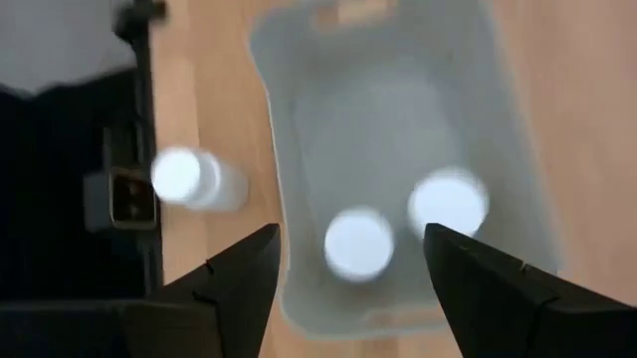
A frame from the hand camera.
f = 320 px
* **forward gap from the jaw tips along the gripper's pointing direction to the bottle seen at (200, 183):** 9.4 centimeters
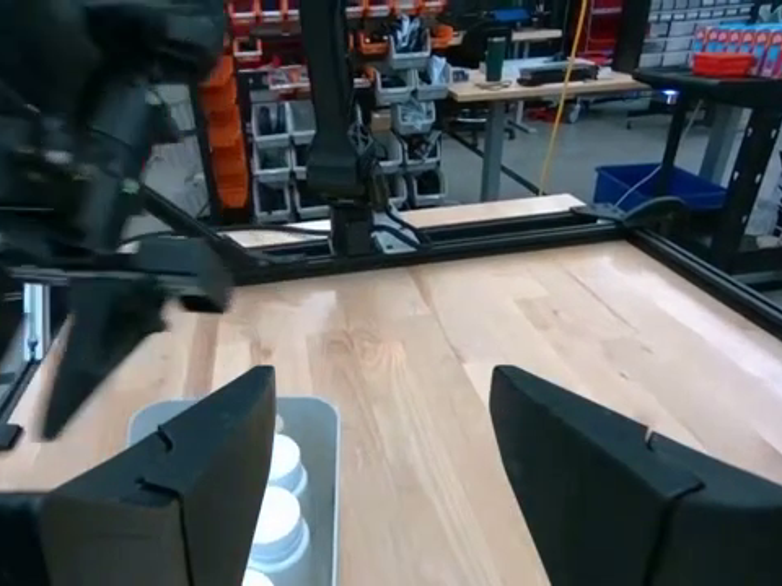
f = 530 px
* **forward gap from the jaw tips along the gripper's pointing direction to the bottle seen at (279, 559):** 10.9 centimeters
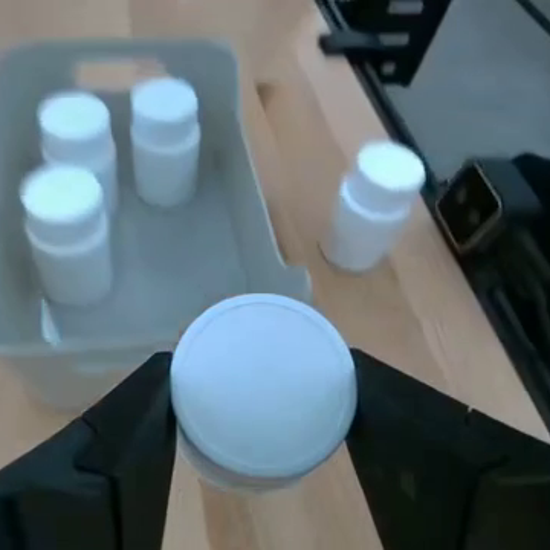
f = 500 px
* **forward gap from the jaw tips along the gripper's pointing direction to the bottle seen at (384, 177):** 15.5 centimeters
